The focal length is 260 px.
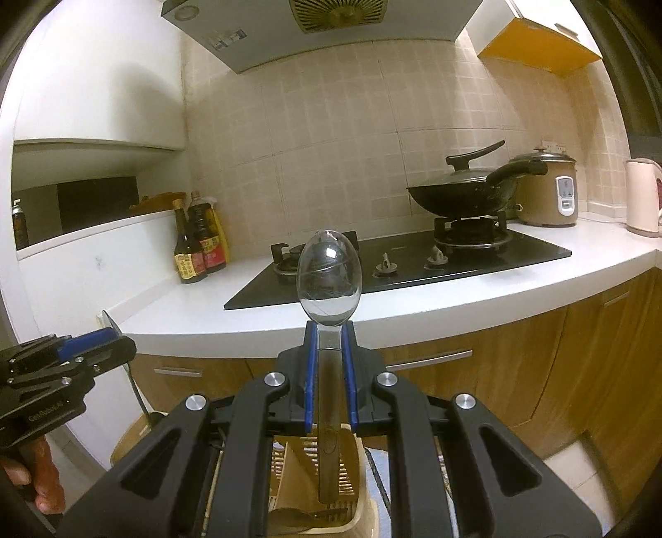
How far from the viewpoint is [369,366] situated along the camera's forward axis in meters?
0.09

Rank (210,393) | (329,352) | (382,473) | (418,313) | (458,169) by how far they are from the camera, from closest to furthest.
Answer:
1. (329,352)
2. (382,473)
3. (418,313)
4. (210,393)
5. (458,169)

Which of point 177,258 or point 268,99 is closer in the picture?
point 177,258

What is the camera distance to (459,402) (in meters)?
0.07

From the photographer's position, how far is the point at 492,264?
400 mm

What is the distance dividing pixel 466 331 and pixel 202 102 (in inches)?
45.39

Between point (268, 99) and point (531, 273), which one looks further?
point (268, 99)

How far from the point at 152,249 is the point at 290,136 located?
0.60m

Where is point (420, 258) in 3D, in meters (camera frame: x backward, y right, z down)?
(-0.514, 0.191, -0.025)

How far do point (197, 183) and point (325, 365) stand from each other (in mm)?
1020

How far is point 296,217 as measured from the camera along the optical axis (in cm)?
89.2

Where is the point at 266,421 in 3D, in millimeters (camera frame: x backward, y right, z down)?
(-62, -18, 43)

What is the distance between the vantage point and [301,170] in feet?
2.76

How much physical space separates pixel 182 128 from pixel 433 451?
115.0 centimetres

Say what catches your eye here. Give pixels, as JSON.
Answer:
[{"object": "beige utensil holder", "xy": [298, 476]}]

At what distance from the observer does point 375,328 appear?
0.33 meters

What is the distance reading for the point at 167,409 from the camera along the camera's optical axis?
492 mm

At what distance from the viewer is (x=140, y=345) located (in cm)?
40.9
